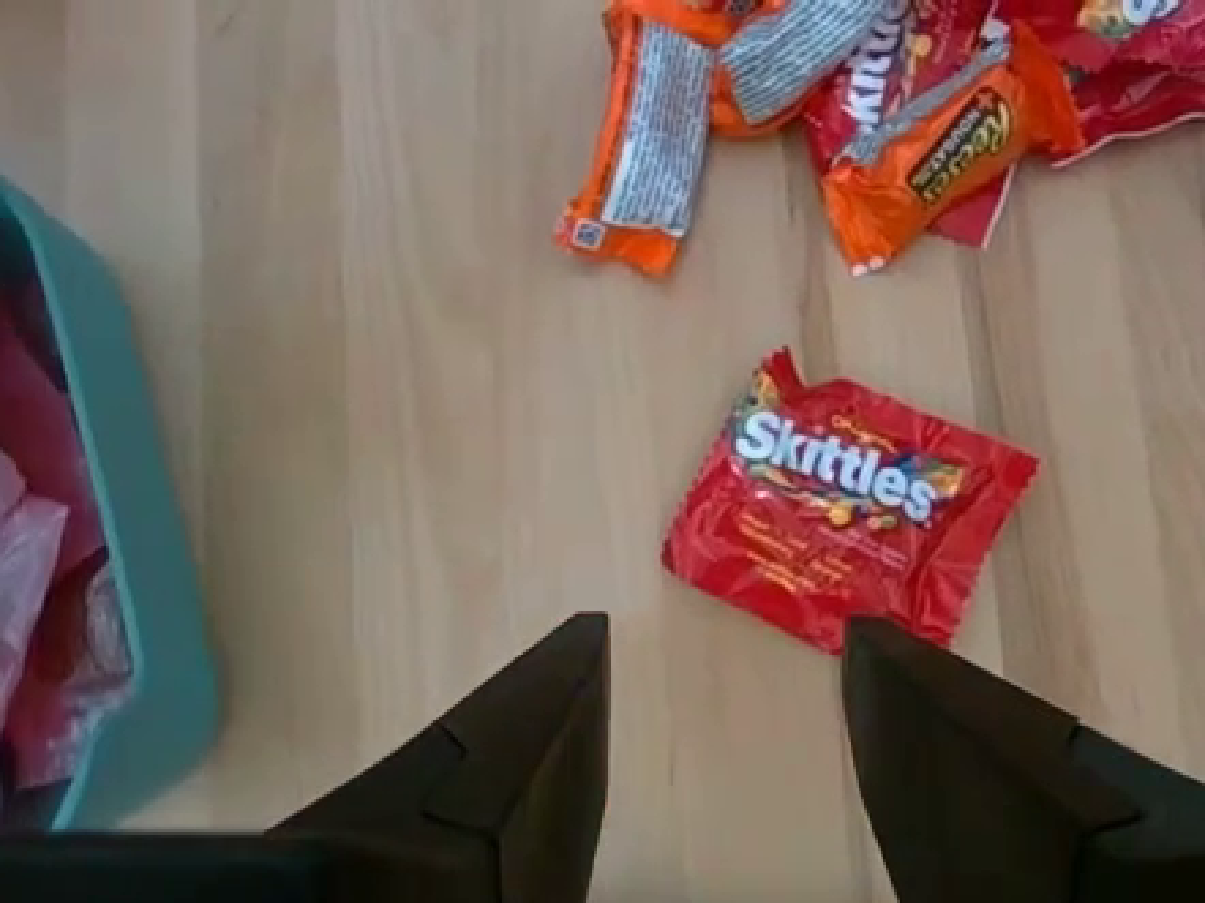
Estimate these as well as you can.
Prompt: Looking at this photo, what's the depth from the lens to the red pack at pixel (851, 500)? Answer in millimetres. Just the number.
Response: 246

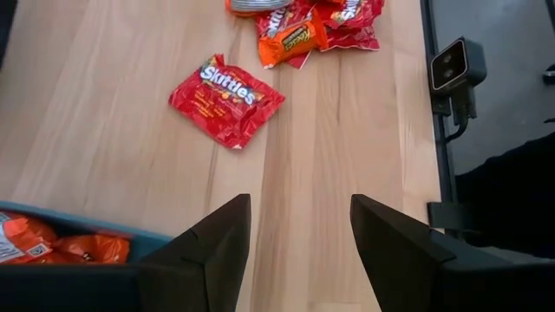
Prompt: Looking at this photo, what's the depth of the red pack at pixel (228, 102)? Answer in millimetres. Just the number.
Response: 259

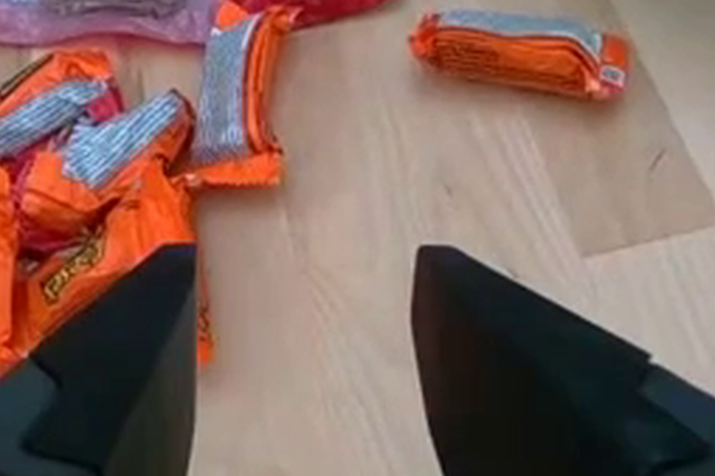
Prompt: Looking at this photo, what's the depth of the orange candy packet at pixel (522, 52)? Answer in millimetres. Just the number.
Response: 324

